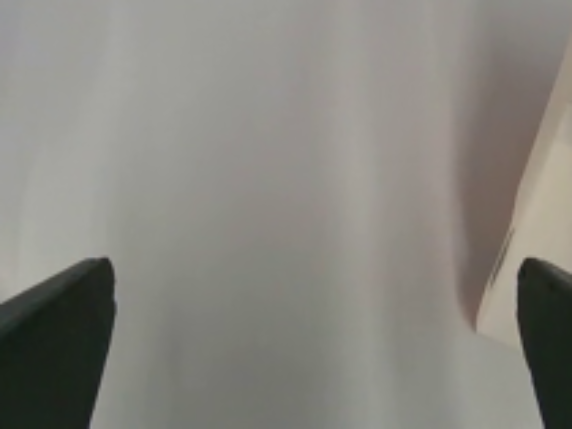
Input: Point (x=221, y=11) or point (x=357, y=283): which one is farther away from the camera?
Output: Point (x=221, y=11).
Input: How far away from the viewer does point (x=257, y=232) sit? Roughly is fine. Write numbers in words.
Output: Three hundred thirty-four millimetres.
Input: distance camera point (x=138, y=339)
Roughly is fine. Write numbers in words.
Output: Three hundred twenty-four millimetres.
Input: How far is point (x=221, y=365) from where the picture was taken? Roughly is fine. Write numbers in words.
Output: Three hundred fourteen millimetres.
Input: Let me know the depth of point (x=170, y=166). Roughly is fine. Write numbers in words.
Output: Three hundred fifty-four millimetres.
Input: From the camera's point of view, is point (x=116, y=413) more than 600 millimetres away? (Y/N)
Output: N.
